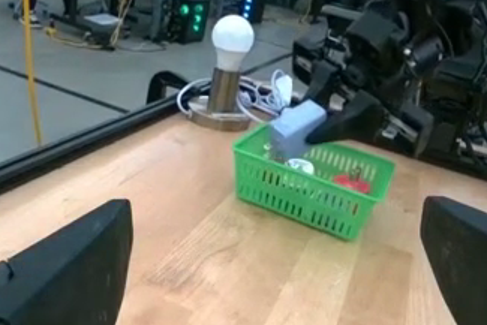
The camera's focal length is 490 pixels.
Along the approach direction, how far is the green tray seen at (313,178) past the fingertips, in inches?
12.4 inches
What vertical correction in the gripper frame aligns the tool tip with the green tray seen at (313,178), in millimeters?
Down: 144 millimeters
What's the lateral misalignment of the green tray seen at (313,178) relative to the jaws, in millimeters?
Right: 67 millimeters
